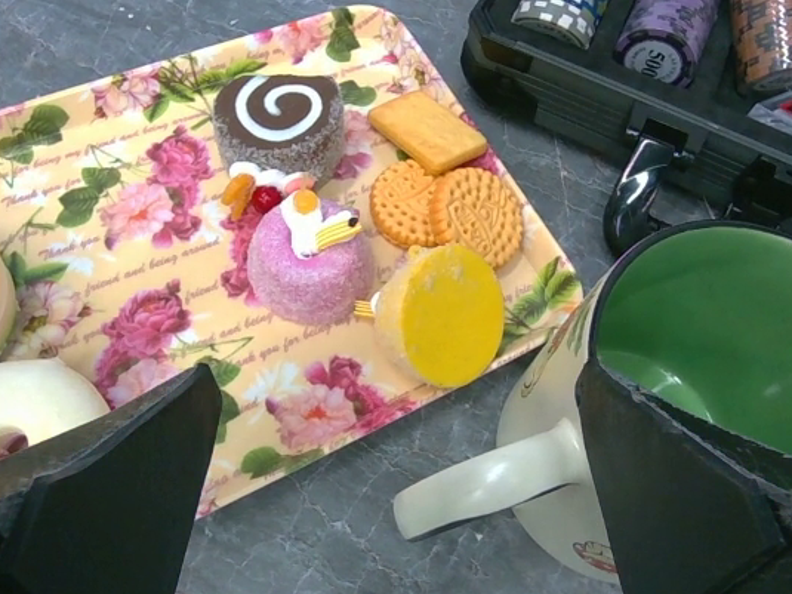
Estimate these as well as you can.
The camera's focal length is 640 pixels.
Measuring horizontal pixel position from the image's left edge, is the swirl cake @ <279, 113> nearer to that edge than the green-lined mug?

yes

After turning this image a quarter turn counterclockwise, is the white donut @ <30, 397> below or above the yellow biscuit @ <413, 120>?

below

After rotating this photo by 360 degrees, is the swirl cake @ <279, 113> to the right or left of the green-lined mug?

left

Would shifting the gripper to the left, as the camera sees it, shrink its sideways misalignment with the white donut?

yes

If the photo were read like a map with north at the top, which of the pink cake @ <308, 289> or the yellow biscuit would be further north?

the yellow biscuit

